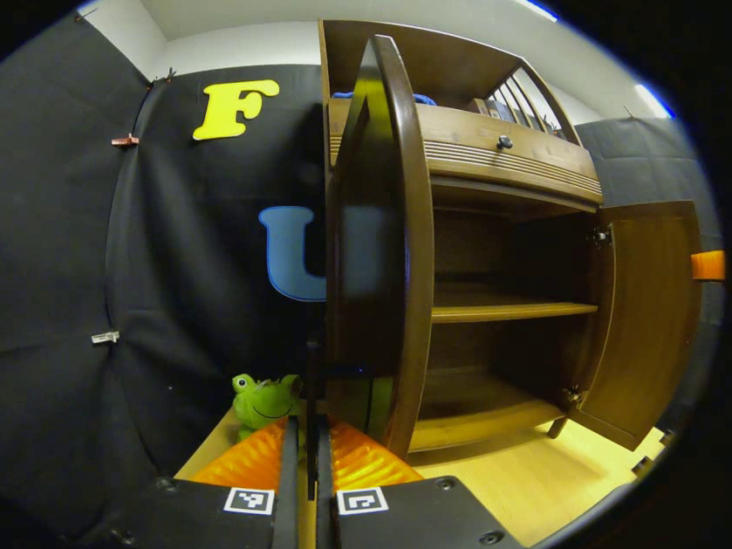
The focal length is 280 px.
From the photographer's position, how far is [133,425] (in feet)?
1.869

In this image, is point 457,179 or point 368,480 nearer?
point 368,480

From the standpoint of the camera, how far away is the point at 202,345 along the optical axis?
0.747 m

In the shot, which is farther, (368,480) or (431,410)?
(431,410)

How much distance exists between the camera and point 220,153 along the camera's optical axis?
734 millimetres

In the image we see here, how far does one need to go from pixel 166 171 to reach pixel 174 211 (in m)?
0.176

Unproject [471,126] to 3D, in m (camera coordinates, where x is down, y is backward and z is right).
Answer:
(-0.286, -0.395, 0.197)

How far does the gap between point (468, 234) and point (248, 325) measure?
2.381ft

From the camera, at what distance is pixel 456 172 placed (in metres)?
0.388

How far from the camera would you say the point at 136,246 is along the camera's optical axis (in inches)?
25.81

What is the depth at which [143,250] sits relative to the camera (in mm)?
670

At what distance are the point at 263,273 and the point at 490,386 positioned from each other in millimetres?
761

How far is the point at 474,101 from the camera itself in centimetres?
67.2

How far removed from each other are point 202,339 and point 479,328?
0.861 meters

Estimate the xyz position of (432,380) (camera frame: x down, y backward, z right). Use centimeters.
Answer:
(34.2, -75.2, 20.8)

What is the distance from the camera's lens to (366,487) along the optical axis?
0.062 meters

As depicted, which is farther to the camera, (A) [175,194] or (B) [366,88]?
(A) [175,194]

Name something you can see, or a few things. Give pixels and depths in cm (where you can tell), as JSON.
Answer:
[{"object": "green frog toy", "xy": [263, 399], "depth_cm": 45.6}, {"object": "thin dark vertical handle", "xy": [312, 379]}]
